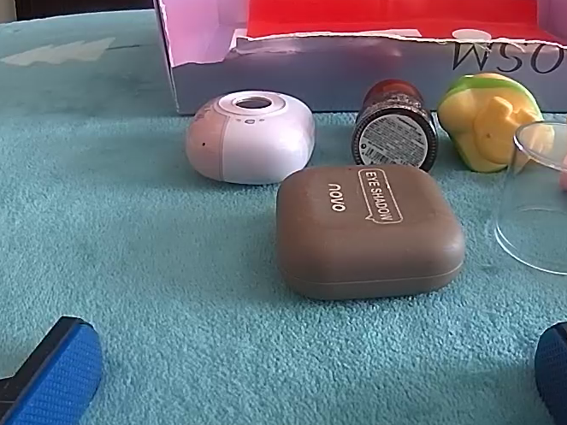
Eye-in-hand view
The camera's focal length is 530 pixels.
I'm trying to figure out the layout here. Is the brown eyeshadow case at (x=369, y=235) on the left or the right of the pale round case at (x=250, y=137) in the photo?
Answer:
Right.
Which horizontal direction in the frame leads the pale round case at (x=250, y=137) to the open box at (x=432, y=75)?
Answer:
Right.
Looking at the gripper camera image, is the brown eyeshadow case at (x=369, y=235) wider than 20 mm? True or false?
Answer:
True.
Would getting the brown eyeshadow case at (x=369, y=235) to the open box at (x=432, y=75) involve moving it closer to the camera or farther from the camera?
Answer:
Farther.
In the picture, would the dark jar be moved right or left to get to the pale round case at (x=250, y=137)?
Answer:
Left.
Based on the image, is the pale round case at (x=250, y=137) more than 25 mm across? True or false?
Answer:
True.
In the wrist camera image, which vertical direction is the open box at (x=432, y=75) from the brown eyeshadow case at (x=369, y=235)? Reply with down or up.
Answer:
Up.
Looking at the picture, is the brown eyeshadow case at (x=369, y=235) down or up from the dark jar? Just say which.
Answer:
Down.
